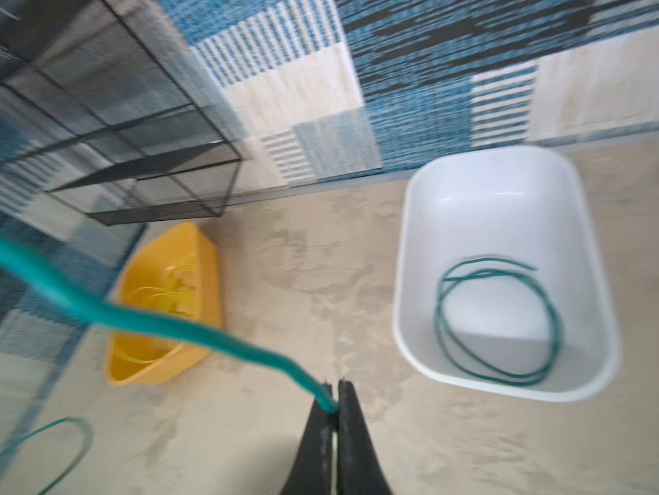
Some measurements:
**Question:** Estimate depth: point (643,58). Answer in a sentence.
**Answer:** Relative to the camera, point (643,58) sits at a depth of 29.2 centimeters.

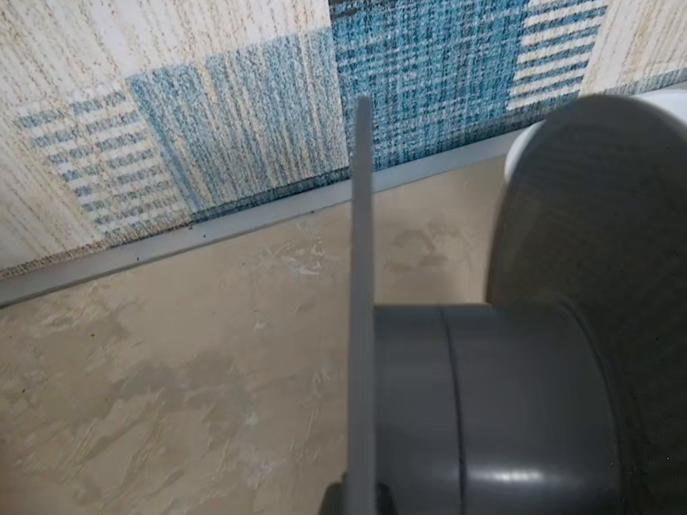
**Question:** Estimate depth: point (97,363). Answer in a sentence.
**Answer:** Relative to the camera, point (97,363) sits at a depth of 29.1 centimeters.

